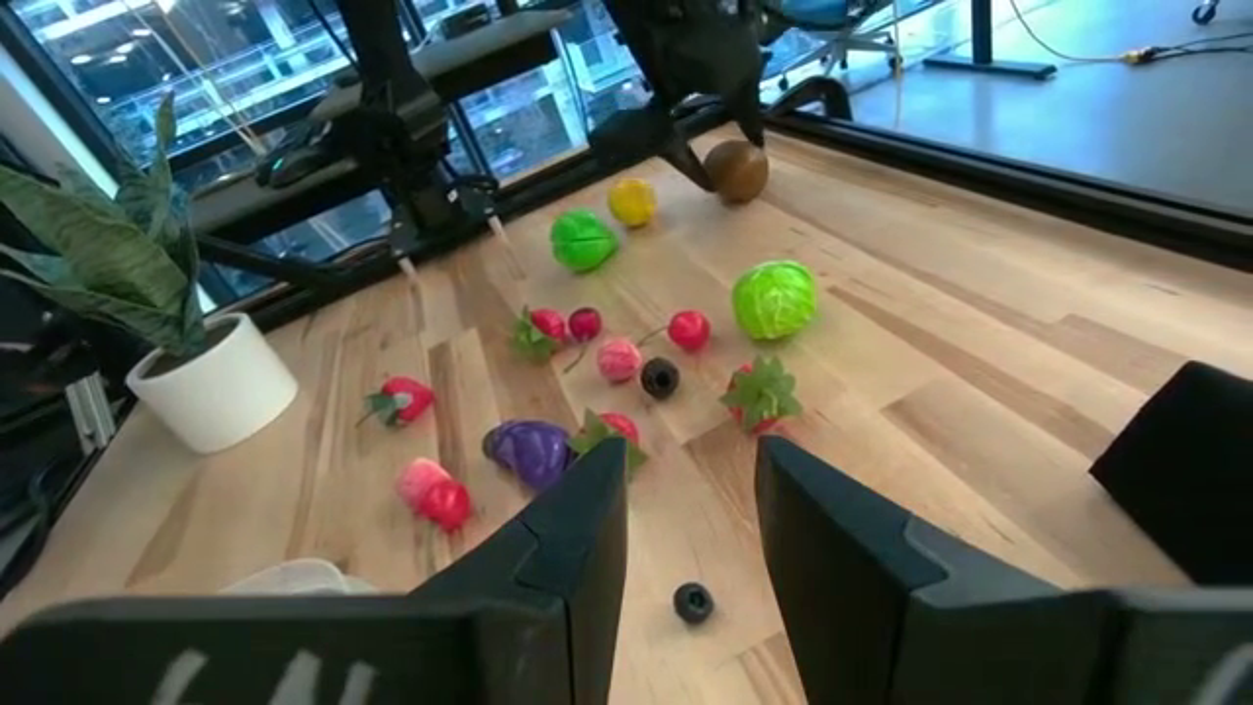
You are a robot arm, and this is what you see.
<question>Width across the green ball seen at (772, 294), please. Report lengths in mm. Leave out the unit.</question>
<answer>46</answer>
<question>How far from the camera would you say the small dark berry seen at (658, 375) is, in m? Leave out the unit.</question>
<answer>0.368</answer>
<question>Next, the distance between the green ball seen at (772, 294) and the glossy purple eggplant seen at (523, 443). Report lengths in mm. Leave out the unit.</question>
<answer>160</answer>
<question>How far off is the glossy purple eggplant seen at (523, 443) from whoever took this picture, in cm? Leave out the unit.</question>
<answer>33.8</answer>
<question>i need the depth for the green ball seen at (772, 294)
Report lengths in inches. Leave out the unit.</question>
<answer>14.2</answer>
